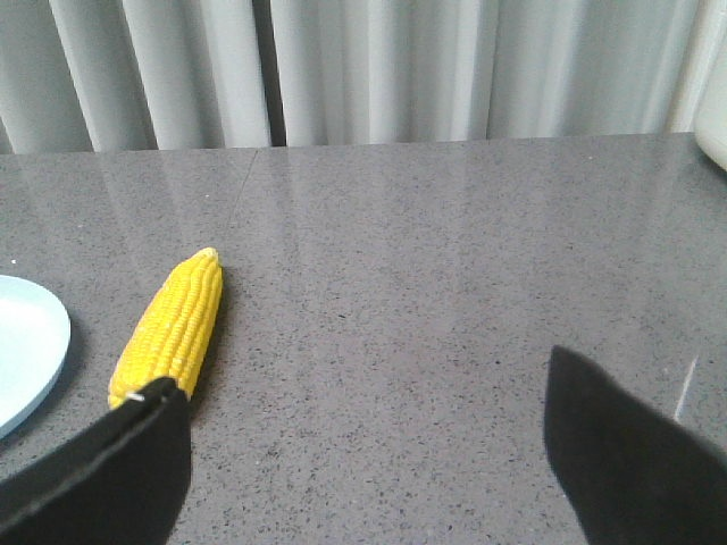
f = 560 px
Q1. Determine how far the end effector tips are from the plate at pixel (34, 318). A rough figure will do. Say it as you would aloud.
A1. Four hundred fourteen millimetres.

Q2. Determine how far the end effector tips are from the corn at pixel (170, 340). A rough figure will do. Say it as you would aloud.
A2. Two hundred seventy-nine millimetres.

